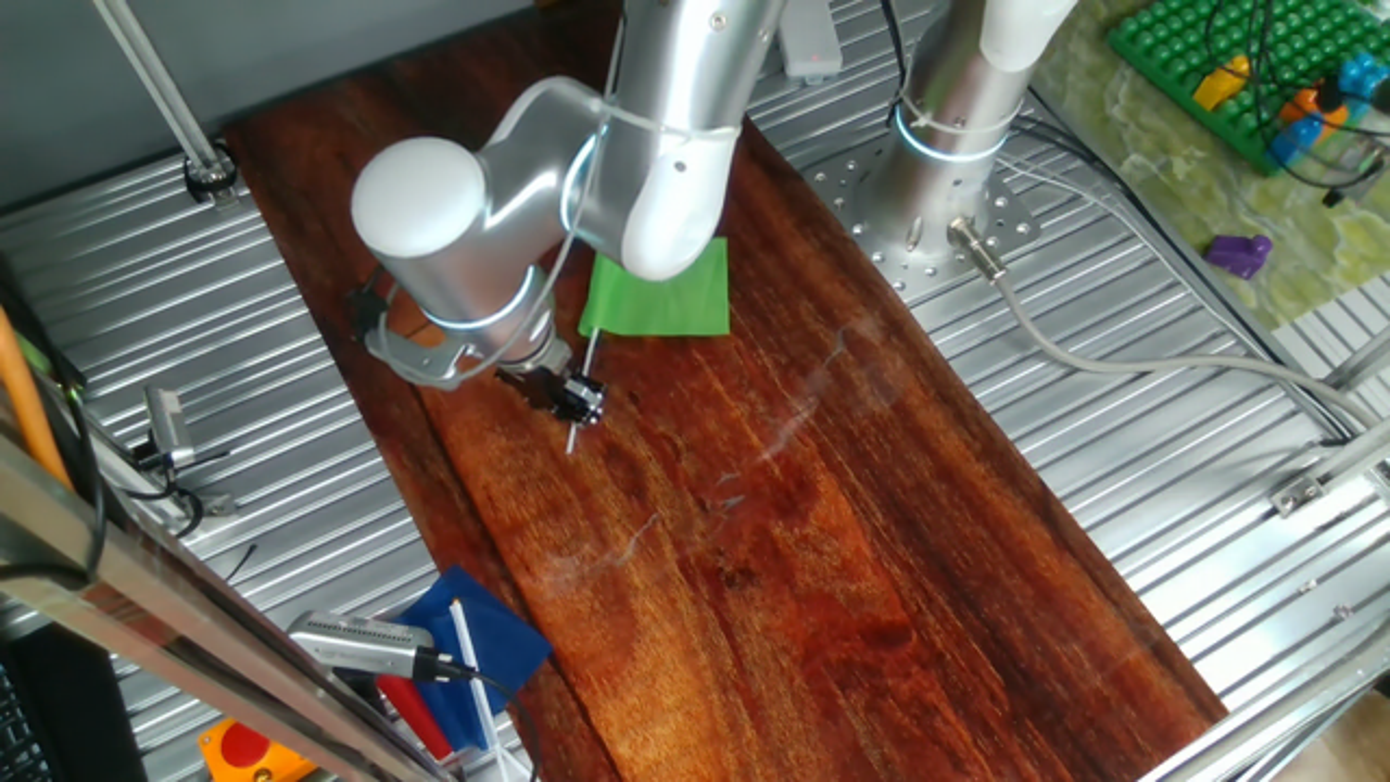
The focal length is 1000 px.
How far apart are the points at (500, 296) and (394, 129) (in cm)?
15.1
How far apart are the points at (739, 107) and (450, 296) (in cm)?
25.1
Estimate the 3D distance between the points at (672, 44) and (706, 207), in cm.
11.9
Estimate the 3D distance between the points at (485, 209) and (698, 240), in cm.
15.4
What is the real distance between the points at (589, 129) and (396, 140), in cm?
13.4
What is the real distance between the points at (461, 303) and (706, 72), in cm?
25.2
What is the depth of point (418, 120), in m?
0.68
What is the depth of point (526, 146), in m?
0.71
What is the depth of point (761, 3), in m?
0.64
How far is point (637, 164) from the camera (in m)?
0.68
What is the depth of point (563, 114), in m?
0.72
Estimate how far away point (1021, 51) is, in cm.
94.5
